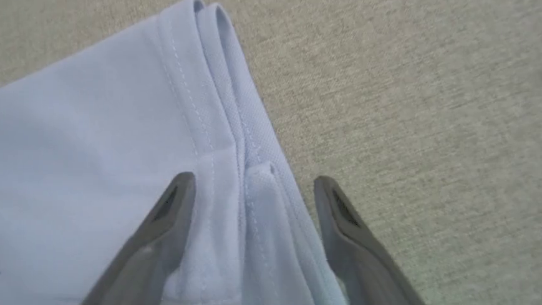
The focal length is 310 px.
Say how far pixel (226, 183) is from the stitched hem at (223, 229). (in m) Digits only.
0.016
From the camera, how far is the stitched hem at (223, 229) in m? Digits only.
0.106
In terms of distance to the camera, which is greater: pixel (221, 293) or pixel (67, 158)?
pixel (67, 158)
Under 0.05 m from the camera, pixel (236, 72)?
no
